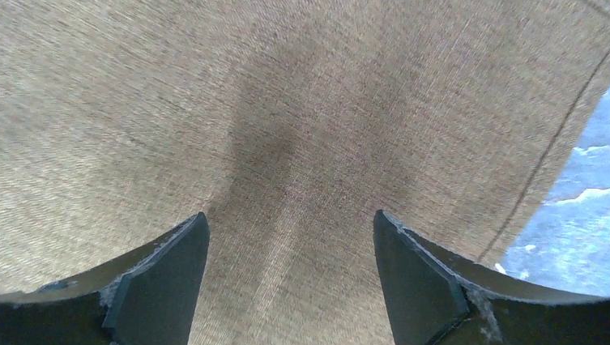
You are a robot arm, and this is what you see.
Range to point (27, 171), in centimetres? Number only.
15
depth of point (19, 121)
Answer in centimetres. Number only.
15
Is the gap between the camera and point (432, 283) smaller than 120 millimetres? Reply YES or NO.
YES
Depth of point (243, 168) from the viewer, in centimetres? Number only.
16
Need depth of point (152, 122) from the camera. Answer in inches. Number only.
6
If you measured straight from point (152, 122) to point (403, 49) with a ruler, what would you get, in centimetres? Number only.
12
